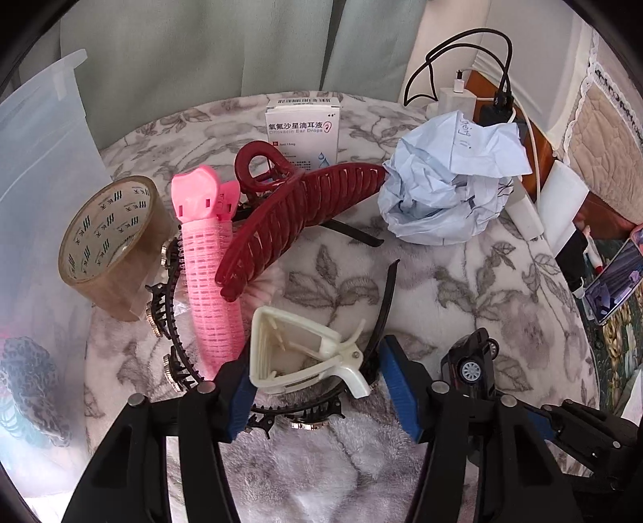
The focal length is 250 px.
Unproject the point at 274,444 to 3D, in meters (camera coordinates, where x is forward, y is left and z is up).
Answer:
(0.102, 0.023, -0.084)

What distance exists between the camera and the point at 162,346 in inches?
4.77

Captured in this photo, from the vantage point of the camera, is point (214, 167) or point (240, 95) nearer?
point (214, 167)

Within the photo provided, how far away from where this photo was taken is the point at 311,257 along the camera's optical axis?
0.508 ft

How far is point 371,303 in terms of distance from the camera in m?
0.142

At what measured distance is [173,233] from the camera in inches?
5.02

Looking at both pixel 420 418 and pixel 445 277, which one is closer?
pixel 420 418

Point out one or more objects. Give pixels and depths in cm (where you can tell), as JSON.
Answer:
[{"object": "clear plastic container", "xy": [36, 193]}, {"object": "white plastic clip", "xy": [299, 358], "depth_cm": 9.6}, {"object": "pink hair roller clip", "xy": [209, 258], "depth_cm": 9.5}, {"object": "phone", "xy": [615, 282]}, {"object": "tape roll", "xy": [109, 241], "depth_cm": 14.0}, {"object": "black toothed headband", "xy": [173, 322], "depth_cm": 10.0}]

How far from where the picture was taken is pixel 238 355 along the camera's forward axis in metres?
0.102

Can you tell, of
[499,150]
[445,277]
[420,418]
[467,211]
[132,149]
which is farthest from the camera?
[132,149]

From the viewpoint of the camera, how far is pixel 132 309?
110 millimetres

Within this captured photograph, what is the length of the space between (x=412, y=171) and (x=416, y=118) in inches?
10.04

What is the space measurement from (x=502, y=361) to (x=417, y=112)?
0.353 m

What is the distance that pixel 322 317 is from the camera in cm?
13.6

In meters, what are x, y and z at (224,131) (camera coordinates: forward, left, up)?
(0.233, 0.110, 0.167)

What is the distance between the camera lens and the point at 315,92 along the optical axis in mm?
268

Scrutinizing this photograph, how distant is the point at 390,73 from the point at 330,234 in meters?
0.300

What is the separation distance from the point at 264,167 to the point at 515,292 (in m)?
0.234
